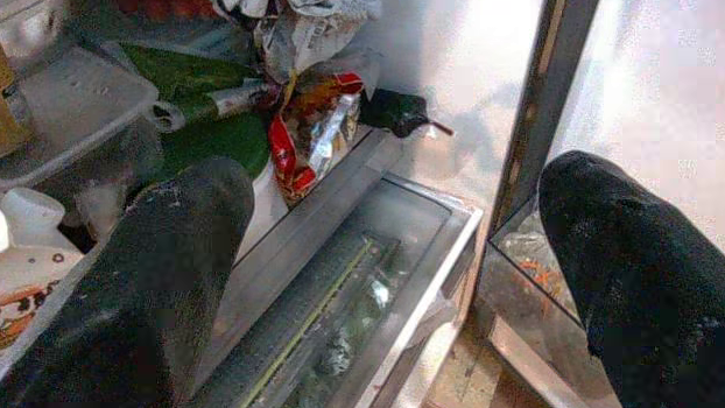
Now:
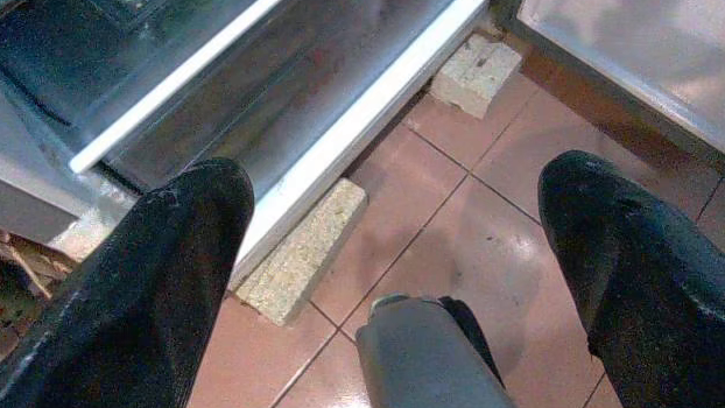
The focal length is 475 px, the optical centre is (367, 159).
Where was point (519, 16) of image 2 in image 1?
[490, 339]
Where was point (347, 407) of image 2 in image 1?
out of view
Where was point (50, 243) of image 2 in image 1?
out of view
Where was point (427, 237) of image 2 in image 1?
out of view
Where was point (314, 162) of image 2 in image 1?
out of view
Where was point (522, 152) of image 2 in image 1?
out of view
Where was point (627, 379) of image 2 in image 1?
on the gripper
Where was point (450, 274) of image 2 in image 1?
out of view
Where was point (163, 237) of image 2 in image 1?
on the gripper
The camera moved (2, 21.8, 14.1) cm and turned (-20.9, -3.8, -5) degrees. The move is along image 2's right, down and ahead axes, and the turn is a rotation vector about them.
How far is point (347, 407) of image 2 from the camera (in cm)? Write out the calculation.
In image 1: out of view, so can't triangulate
Depth ≈ 57.7 cm
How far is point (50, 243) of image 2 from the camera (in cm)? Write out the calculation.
In image 1: out of view, so can't triangulate
Depth ≈ 27.8 cm
